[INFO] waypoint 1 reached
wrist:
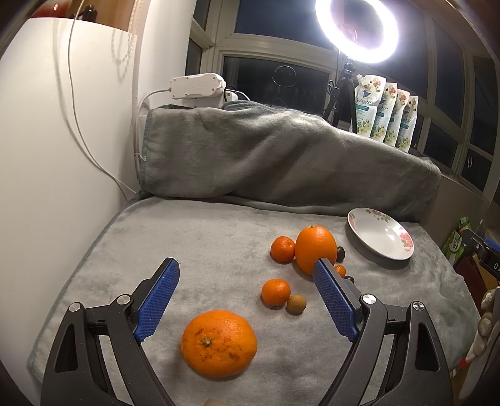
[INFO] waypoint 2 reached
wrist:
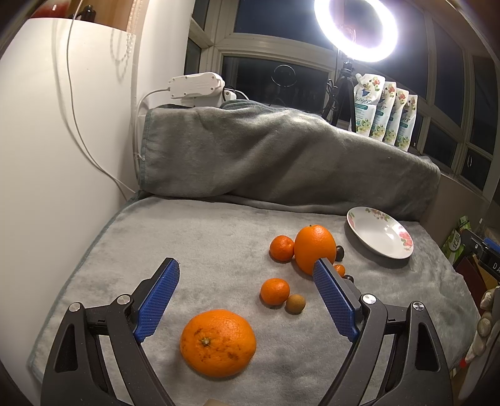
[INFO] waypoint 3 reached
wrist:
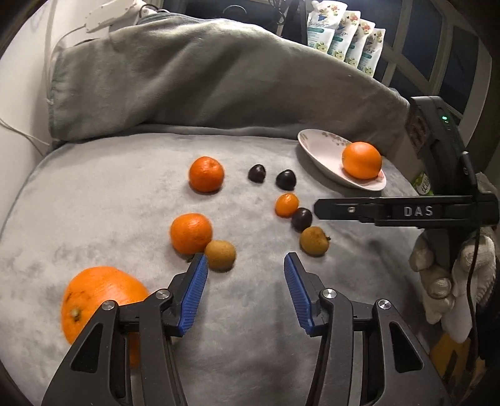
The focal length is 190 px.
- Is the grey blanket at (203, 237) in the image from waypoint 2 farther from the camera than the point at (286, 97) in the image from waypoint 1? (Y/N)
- N
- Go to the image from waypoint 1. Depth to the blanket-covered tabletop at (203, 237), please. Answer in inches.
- 12.6 inches
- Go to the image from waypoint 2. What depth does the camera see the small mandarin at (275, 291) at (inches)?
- 8.4 inches
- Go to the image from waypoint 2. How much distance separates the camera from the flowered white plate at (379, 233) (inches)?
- 14.4 inches
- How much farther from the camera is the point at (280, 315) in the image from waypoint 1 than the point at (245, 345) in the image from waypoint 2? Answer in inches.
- 2.8 inches
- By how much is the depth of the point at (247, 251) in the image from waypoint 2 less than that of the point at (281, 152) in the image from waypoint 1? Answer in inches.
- 2.2 inches
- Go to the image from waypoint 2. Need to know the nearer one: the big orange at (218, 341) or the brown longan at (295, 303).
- the big orange
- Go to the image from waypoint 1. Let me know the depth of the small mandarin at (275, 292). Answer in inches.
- 8.4 inches
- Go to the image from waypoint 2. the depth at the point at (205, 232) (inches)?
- 13.0 inches
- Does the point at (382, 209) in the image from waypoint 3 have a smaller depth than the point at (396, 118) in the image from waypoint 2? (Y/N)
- Y
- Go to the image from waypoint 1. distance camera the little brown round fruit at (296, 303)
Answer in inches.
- 8.1 inches
